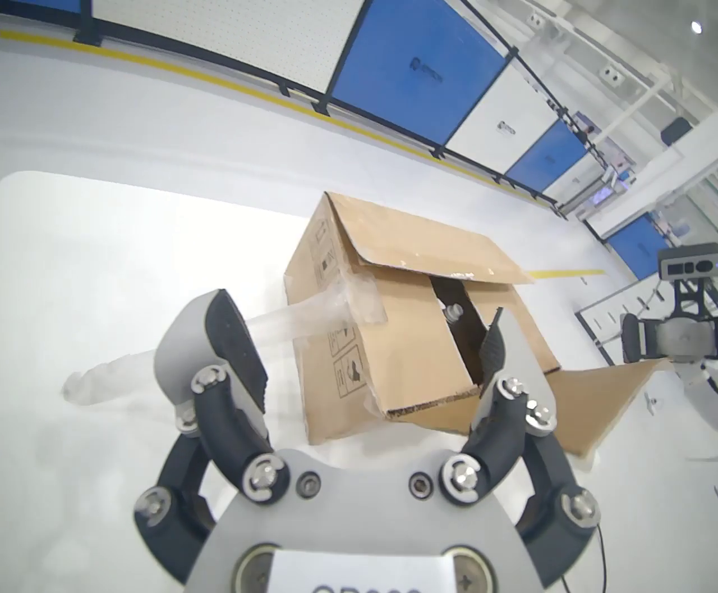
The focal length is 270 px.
> Estimate the distance between the camera and point 317,90.
(1) 4.3 feet
(2) 2.8 feet
(3) 6.5 feet
(3)
> Estimate the distance between the camera and point 507,84.
(1) 15.4 feet
(2) 7.7 feet
(2)
> Estimate the distance between the camera and point 352,16.
(1) 5.4 feet
(2) 23.4 feet
(3) 11.2 feet
(4) 2.6 feet
(1)
